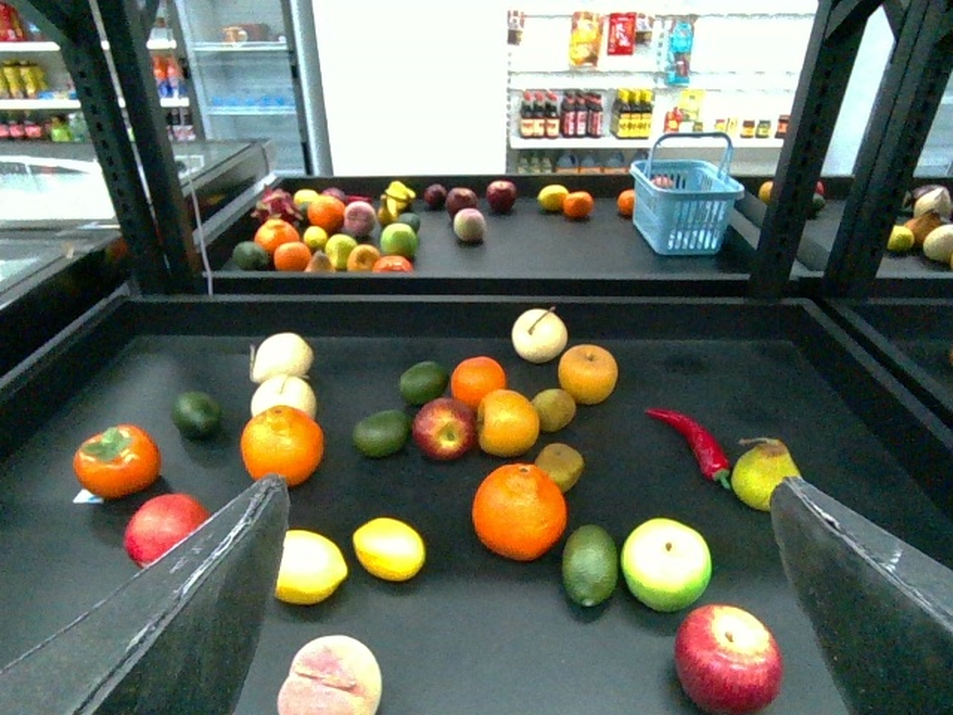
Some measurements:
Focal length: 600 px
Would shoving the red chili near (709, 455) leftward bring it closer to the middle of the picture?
yes
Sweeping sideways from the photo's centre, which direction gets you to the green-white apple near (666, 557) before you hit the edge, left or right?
right
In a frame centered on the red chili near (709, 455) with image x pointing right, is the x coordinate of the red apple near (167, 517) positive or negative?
negative
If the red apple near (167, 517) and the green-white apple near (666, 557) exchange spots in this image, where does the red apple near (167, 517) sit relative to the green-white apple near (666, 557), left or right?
right
